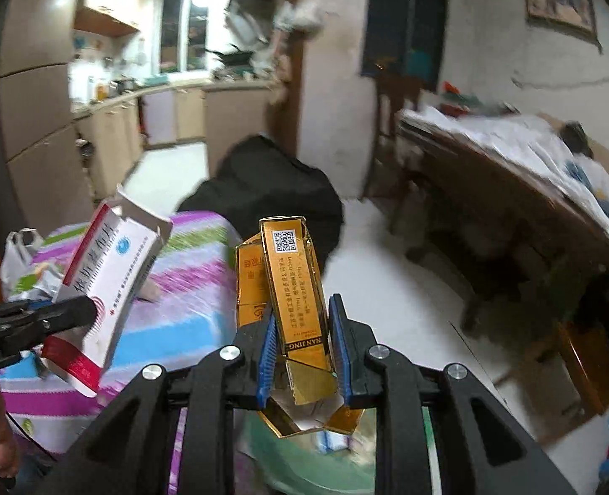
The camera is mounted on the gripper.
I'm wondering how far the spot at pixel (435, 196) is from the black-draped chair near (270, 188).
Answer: 112.0 centimetres
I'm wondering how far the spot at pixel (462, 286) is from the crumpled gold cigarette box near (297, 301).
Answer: 136.4 centimetres
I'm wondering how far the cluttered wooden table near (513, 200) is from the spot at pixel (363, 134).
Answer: 128.4 centimetres
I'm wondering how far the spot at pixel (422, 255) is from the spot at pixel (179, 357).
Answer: 126.0 centimetres
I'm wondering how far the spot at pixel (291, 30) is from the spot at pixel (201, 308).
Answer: 147.1 centimetres
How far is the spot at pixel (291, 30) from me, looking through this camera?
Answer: 105.5 centimetres
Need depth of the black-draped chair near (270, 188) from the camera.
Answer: 119.8 centimetres
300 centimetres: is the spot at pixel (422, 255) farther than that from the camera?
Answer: no
